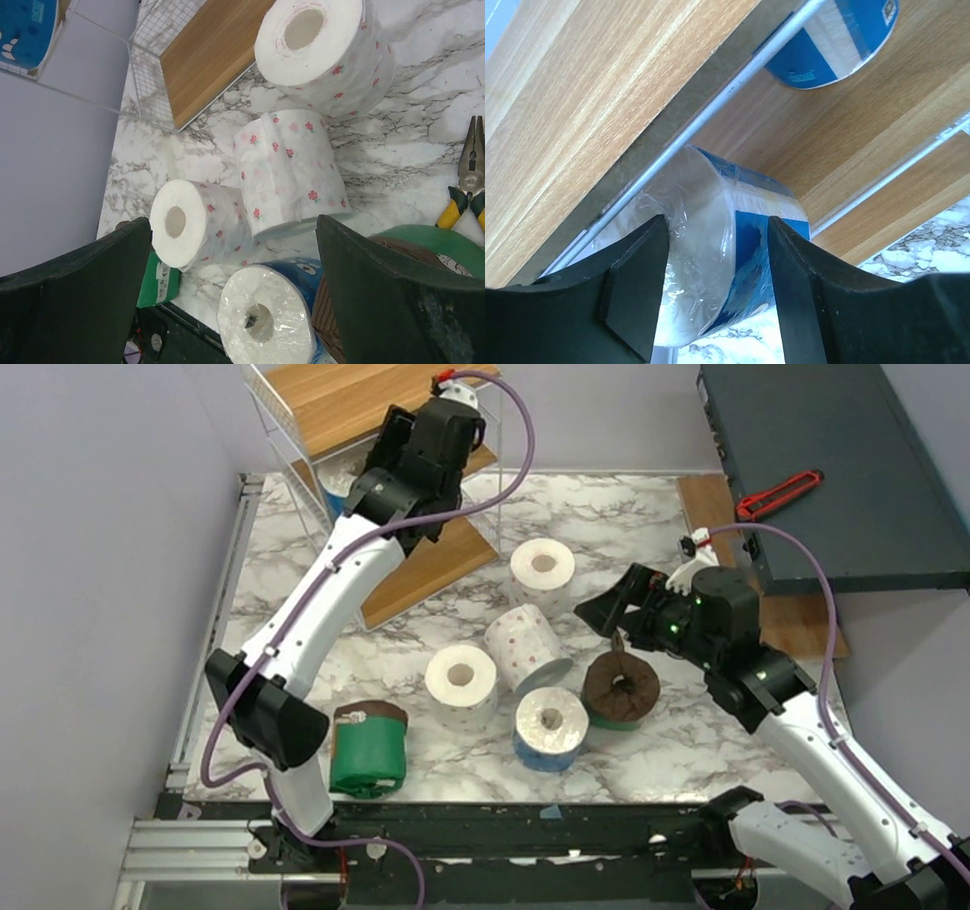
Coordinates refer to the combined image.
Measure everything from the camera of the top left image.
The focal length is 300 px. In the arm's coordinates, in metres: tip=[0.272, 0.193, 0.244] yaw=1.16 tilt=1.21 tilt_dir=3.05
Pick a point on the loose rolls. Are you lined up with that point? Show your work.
Loose rolls: at (289, 170)
Where the gripper would land if lowered straight down: (375, 236)
Error right in the image ≈ -0.043 m
Error up in the image ≈ 0.061 m
Image right, in the arm's axes = (cos(yaw), sin(yaw)) = (cos(1.16), sin(1.16)) = (0.399, 0.917)
Image up, in the arm's axes = (-sin(yaw), cos(yaw)) = (-0.917, 0.399)
Move = error right * image right + error up * image up = -0.043 * (0.399, 0.917) + 0.061 * (-0.917, 0.399) = (-0.073, -0.015) m
Target = tip + move = (0.272, 0.193) + (-0.073, -0.015) = (0.199, 0.178) m
Distance to move = sqrt((-0.073)^2 + (-0.015)^2) = 0.075 m
Lined up (within 0.02 m)? 0.075 >= 0.02, so no
